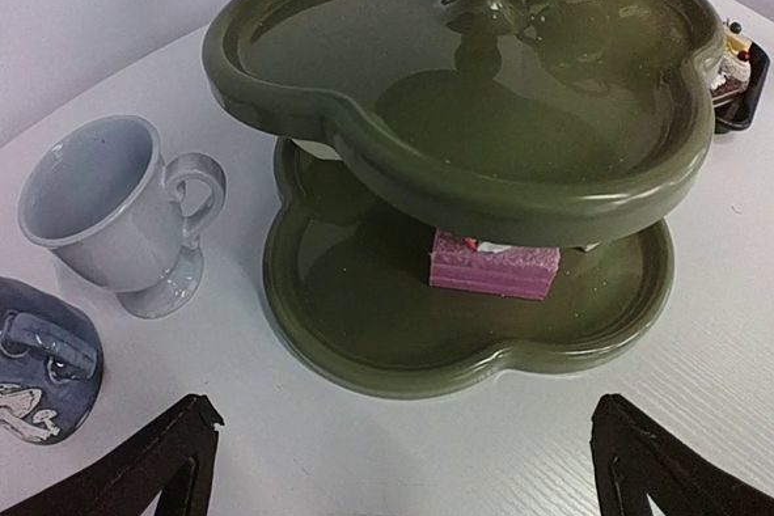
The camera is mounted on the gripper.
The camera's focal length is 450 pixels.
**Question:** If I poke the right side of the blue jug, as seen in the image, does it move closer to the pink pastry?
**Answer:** No

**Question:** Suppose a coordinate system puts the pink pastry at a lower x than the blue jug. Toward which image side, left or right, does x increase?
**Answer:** Left

